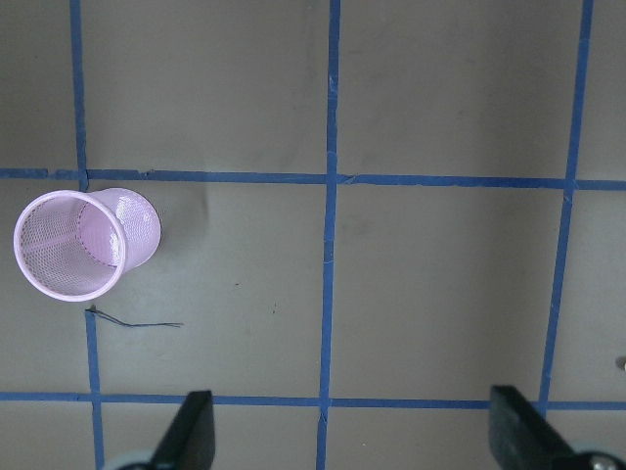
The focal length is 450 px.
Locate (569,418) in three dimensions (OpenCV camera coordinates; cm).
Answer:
(27.9, 20.1, 49.6)

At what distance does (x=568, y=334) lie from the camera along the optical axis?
0.48 metres

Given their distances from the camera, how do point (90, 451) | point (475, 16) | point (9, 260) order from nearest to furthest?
point (475, 16) < point (9, 260) < point (90, 451)

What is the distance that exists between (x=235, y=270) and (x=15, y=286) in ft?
0.76

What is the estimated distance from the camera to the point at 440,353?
48.3cm

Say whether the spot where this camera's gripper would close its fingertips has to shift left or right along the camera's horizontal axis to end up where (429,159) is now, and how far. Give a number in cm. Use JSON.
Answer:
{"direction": "right", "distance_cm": 10.1}

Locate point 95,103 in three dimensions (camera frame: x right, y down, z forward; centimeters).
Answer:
(-21.2, -12.7, 43.9)

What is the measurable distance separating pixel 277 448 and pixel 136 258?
0.26 m

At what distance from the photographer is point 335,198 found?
455mm

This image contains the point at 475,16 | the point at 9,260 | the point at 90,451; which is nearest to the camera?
the point at 475,16

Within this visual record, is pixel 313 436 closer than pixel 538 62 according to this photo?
No

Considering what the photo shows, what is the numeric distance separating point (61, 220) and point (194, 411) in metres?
0.35

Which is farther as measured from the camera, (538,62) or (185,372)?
(185,372)

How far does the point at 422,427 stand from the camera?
49.7cm

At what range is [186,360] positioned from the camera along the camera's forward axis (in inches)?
19.04

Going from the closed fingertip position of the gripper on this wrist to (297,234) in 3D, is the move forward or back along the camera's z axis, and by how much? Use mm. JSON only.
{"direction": "forward", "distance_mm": 301}

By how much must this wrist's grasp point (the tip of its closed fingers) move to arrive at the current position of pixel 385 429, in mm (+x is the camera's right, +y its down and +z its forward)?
(66, 155, 337)

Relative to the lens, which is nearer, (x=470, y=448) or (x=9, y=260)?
(x=9, y=260)

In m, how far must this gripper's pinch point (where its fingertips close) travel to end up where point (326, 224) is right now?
0.31

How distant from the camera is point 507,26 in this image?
1.405ft

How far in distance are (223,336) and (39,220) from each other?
0.20 meters

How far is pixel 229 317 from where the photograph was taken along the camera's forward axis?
1.561 feet

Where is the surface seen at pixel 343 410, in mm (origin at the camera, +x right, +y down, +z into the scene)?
(31, 190, 493)

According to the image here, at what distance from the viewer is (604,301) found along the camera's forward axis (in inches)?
18.62

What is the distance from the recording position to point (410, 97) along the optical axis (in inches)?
17.28

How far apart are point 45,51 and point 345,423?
1.584ft

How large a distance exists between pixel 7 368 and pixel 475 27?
1.943 ft
